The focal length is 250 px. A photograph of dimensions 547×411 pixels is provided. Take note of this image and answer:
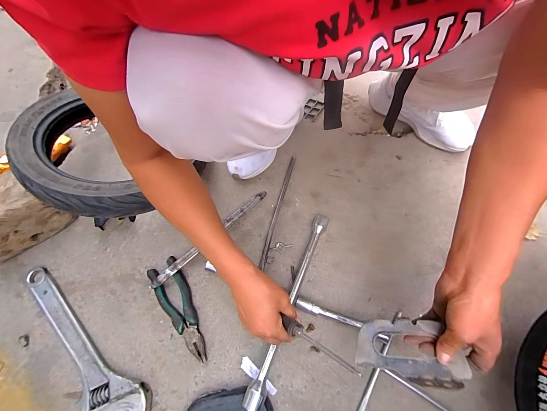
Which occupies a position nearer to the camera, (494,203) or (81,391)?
(494,203)

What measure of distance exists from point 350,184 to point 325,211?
0.09 meters

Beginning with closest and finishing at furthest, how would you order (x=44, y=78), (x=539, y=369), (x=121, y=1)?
1. (x=121, y=1)
2. (x=539, y=369)
3. (x=44, y=78)

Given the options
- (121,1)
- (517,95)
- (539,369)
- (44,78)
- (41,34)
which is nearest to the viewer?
(121,1)

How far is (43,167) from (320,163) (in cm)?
53.0

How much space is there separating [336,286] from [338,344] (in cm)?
9.9

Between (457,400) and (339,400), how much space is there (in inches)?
7.46

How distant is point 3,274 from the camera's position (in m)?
0.48

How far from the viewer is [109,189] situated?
418mm

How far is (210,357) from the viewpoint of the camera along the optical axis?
430 millimetres

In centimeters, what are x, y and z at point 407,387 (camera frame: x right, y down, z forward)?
(22.3, 30.1, 40.9)

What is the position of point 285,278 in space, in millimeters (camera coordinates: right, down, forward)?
(23, 142, 483)

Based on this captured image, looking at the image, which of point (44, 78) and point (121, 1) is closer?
point (121, 1)

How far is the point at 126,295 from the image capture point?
18.50 inches

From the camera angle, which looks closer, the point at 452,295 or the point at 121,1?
the point at 121,1

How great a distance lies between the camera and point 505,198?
0.26 metres

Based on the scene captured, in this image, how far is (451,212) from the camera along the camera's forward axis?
519 mm

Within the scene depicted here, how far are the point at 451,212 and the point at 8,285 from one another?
891 millimetres

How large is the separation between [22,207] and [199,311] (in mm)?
362

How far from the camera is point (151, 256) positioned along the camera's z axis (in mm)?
499

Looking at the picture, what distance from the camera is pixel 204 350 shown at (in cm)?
42.4

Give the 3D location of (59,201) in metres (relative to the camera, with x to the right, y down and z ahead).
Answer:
(-0.345, -0.006, 0.397)

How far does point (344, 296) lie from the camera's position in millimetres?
470
